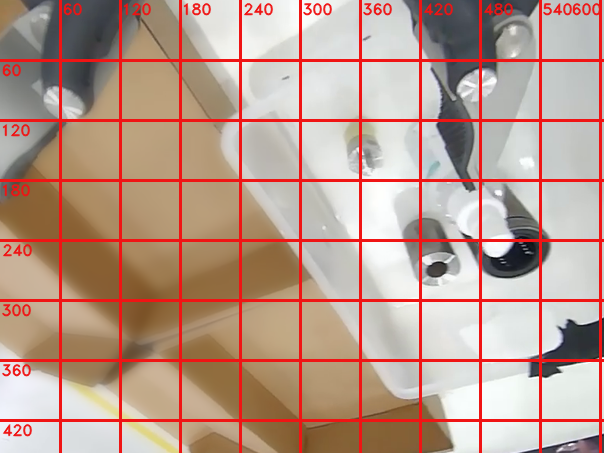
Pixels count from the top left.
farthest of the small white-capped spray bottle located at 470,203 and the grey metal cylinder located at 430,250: the grey metal cylinder
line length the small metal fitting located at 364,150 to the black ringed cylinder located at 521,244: 6 inches
